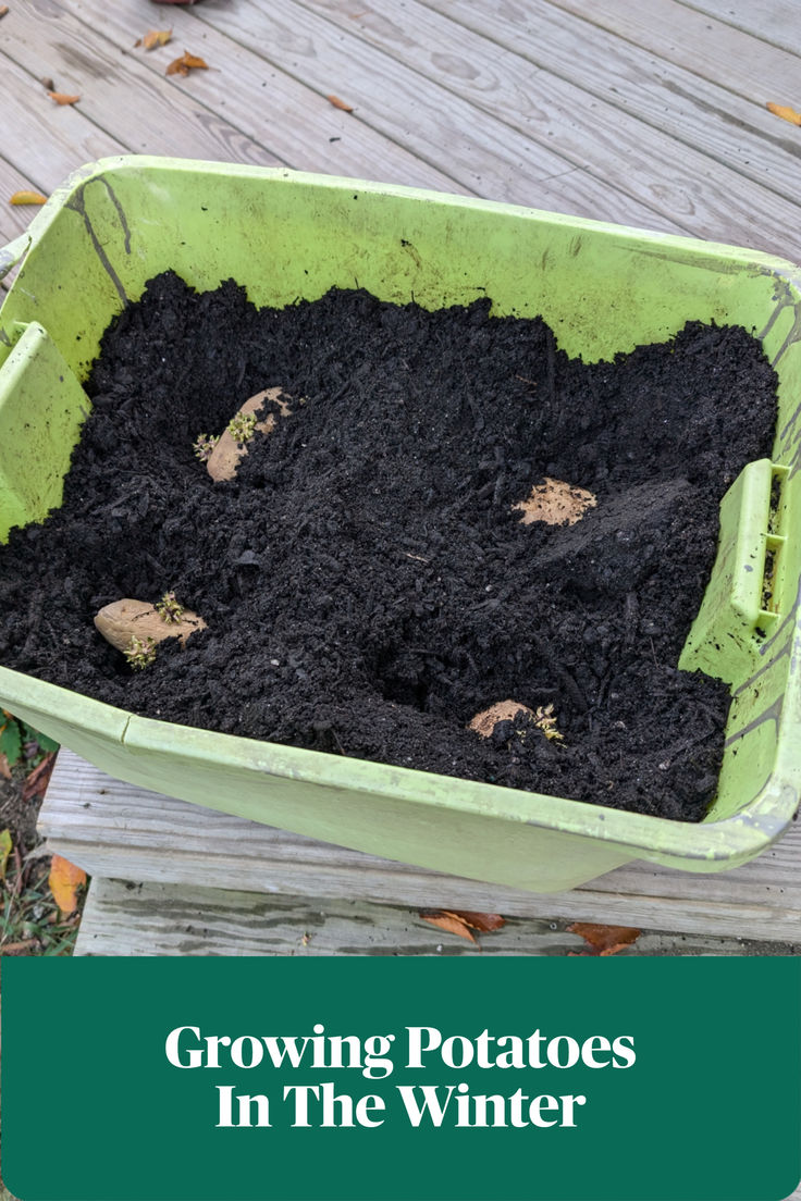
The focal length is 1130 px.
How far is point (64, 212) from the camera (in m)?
0.781
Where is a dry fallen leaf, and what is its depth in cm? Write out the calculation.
Pixel: (604, 937)
Opposite edges: (569, 931), (637, 938)
Size in the image = √((637 - 569)² + (938 - 931)²) = 68 px
Real size ≈ 4.5 cm
Depth = focal length · real size / size in the image = 1130 · 4.5 / 68 = 74.8 cm
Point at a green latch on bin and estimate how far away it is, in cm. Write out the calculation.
Pixel: (741, 579)
Opposite edges: (717, 678), (767, 459)
Size in the image = √((767 - 717)² + (678 - 459)²) = 225 px
Real size ≈ 13.1 cm
Depth = focal length · real size / size in the image = 1130 · 13.1 / 225 = 65.8 cm
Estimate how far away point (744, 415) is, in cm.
73.0
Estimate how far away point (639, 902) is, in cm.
71.3
